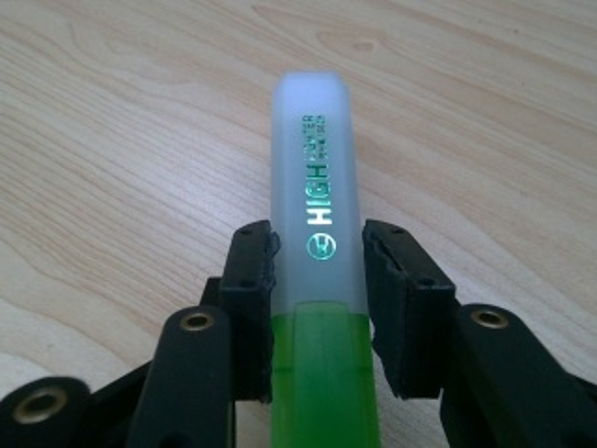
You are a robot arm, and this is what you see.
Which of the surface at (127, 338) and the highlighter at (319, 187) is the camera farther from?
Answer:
The surface at (127, 338)
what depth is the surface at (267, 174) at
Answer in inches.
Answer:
6.2 in
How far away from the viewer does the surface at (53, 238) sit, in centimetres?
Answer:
14.3 cm
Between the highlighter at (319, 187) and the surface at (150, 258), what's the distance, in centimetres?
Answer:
7.7 cm
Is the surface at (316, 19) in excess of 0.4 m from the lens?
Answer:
No
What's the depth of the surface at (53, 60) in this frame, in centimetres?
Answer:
18.6 cm
